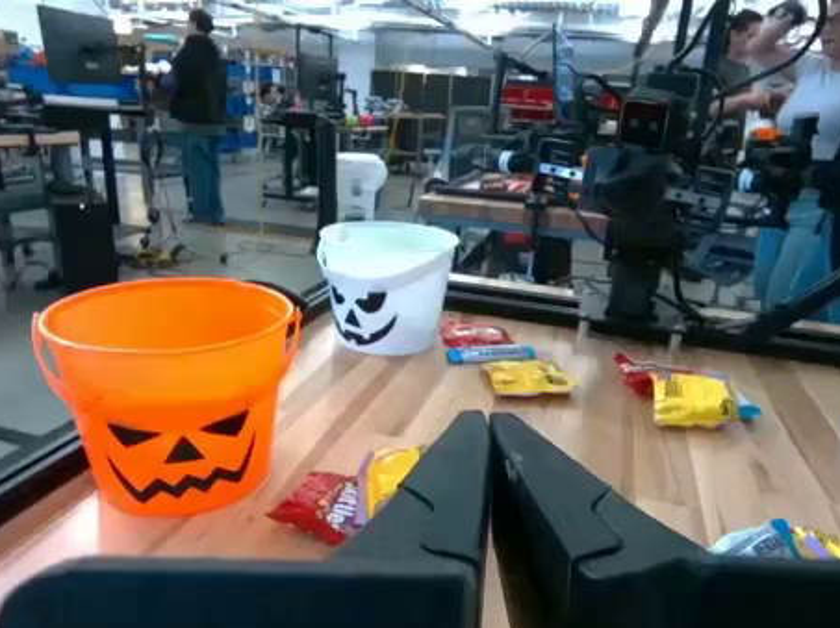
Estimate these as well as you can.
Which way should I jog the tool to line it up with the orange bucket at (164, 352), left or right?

Left, no doubt.

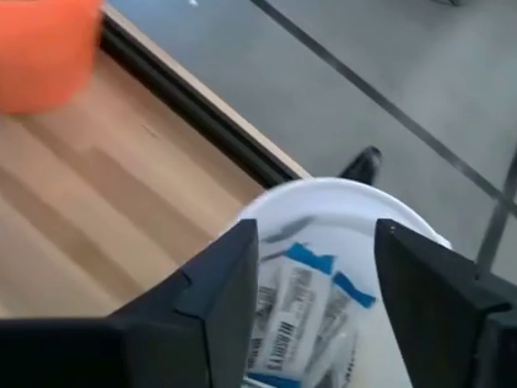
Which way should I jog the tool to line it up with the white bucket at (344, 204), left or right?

Right, no doubt.

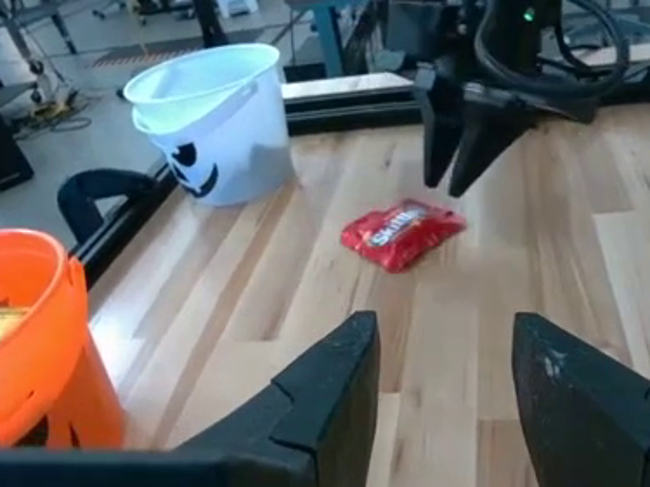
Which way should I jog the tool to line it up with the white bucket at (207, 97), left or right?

Left, no doubt.

